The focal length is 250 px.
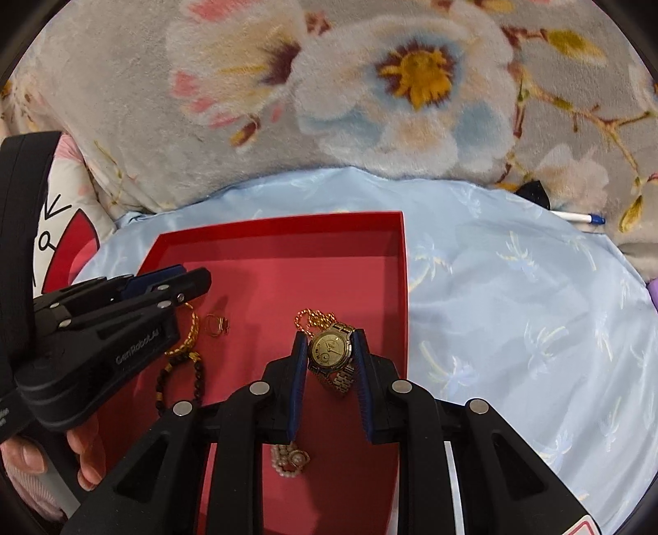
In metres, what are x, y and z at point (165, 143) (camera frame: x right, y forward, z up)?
(-0.231, 0.265, 0.187)

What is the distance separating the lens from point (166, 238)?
0.228m

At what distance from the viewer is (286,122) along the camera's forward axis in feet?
0.769

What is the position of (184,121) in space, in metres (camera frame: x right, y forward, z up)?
(-0.181, 0.234, 0.193)

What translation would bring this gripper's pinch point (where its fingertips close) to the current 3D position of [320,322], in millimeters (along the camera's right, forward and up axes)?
(-8, 55, 3)

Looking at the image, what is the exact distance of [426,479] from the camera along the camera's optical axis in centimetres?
4.1

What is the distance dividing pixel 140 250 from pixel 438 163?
420 millimetres

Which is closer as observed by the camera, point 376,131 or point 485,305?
point 485,305

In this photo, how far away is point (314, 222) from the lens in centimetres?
18.6

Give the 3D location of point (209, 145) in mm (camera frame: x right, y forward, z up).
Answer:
(-157, 272, 170)

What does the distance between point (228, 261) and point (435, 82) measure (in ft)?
0.854

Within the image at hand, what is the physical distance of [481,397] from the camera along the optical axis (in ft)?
0.467

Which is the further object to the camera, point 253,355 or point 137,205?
point 137,205

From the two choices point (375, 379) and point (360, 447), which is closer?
point (375, 379)

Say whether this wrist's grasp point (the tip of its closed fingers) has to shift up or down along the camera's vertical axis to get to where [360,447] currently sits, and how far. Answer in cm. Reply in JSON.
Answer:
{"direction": "down", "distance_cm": 7.0}

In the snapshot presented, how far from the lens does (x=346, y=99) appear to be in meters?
0.198

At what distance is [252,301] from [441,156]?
0.786 feet

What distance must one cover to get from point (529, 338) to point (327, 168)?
27.3cm

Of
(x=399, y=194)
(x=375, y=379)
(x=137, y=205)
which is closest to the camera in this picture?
(x=375, y=379)

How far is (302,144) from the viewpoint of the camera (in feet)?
0.855

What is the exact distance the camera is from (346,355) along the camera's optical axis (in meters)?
0.119

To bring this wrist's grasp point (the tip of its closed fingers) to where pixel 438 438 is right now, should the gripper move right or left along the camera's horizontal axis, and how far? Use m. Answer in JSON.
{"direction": "right", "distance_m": 0.027}

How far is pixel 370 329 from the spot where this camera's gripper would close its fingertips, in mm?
55

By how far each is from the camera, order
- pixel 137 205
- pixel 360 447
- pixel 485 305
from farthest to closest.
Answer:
pixel 137 205, pixel 485 305, pixel 360 447

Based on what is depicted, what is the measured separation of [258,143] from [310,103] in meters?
0.087

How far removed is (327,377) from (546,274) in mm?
199

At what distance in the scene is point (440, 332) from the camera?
17.4 cm
